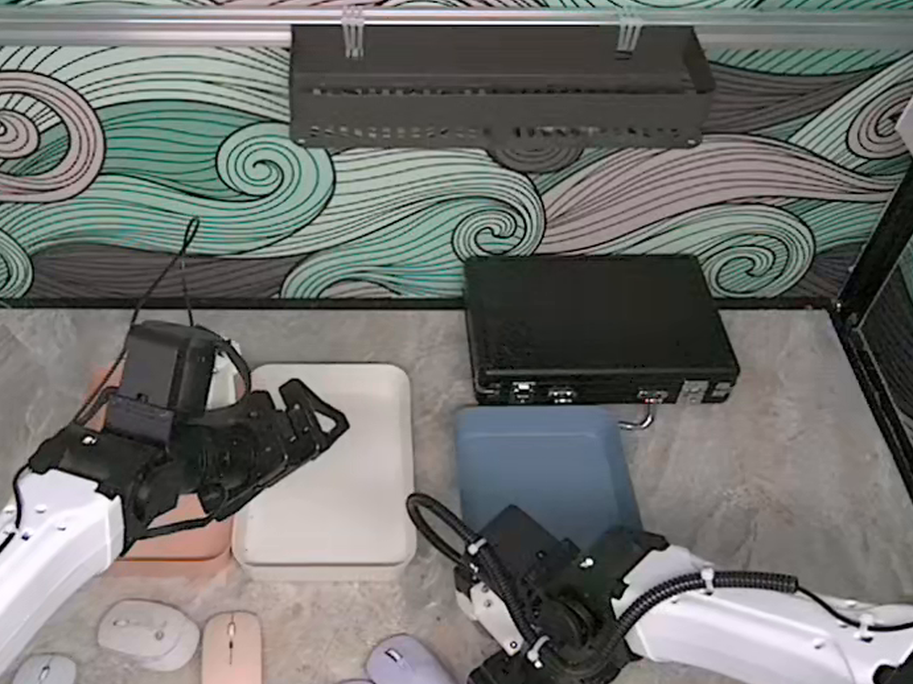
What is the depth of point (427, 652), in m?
0.91
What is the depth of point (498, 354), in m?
1.10
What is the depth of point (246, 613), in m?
0.95
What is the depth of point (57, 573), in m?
0.54
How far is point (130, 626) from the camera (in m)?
0.93
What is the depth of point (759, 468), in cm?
108.5
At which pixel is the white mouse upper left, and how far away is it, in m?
(161, 635), 0.915 m
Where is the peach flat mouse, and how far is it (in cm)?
(231, 641), 91.9 cm
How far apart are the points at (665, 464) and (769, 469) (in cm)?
11.8
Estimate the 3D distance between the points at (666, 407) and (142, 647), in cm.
63.6
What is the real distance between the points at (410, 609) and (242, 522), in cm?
19.4
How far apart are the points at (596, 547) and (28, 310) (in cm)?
84.8
